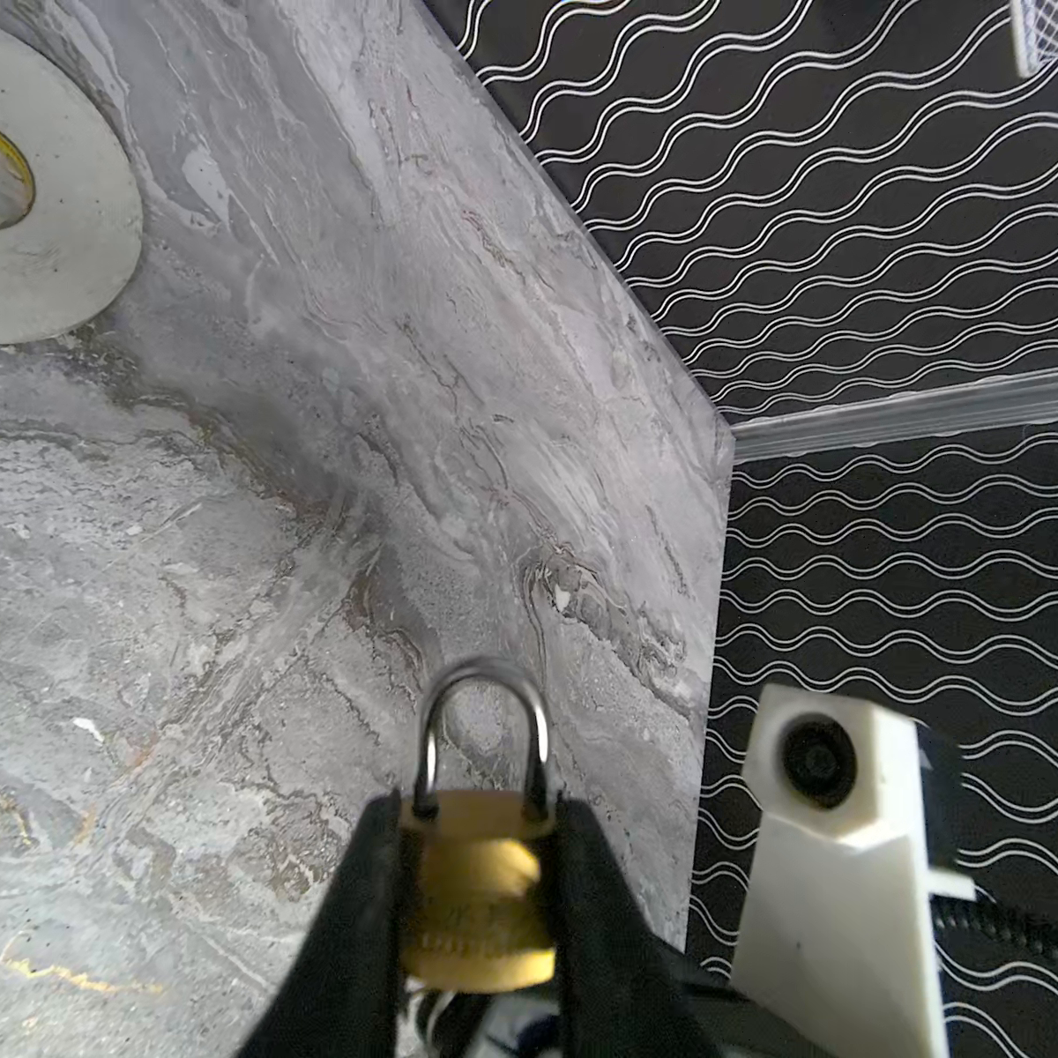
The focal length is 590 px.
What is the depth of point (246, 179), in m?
0.32
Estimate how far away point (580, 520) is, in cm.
51.1
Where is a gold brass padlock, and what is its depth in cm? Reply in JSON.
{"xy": [477, 935], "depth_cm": 6.6}
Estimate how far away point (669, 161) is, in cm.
52.0
